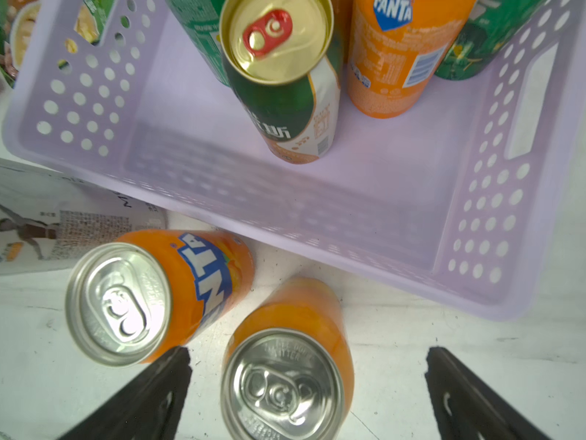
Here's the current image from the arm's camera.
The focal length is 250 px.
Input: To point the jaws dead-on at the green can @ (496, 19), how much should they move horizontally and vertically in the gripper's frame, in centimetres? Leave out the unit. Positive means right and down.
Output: (11.7, -12.4)
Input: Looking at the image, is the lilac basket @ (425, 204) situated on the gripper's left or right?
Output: right
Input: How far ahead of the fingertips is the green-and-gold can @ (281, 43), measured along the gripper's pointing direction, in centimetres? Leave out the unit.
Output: 7.7
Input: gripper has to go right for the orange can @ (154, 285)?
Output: No
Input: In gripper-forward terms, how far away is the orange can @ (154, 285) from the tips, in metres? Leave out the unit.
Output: 0.028
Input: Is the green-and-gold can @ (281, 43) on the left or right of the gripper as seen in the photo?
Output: left
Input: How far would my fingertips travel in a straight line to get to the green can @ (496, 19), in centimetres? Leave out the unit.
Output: 21.4
